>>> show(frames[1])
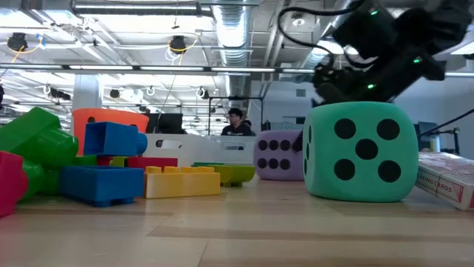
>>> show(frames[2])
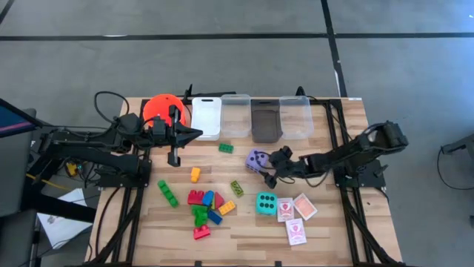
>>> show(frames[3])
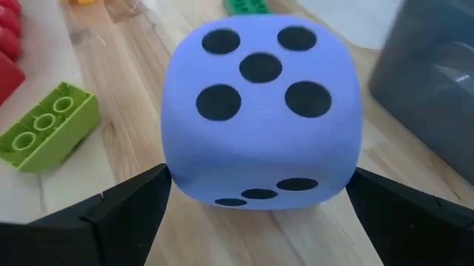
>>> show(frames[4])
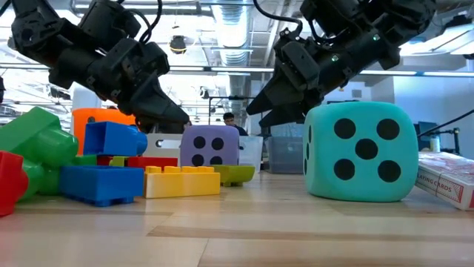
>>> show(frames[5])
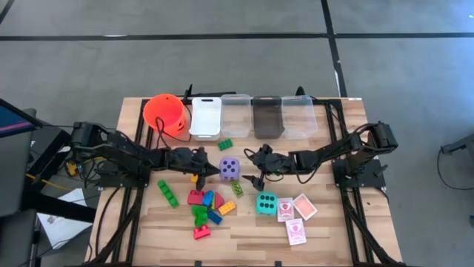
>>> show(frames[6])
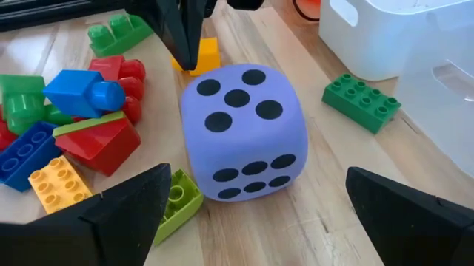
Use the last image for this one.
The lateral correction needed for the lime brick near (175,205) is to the left.
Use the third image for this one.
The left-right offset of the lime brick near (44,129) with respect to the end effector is 5.3 inches left.
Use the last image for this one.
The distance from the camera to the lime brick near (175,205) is 7.1 inches.
